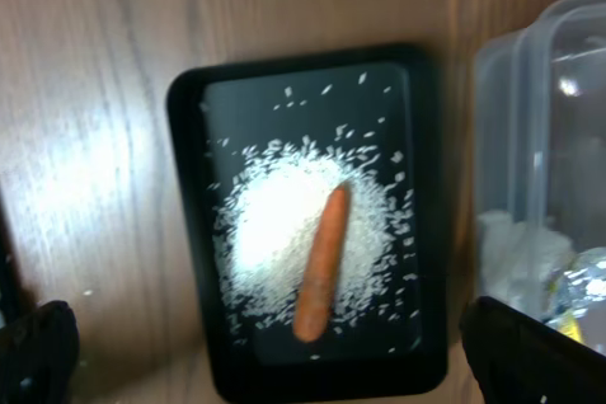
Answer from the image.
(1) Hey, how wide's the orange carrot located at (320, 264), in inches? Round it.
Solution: 1 inch
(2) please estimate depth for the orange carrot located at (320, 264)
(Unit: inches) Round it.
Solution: 13 inches
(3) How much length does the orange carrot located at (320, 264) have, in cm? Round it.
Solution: 13 centimetres
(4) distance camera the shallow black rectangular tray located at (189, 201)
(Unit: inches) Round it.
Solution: 13 inches
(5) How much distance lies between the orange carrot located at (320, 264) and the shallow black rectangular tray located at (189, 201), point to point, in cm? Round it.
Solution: 12 centimetres
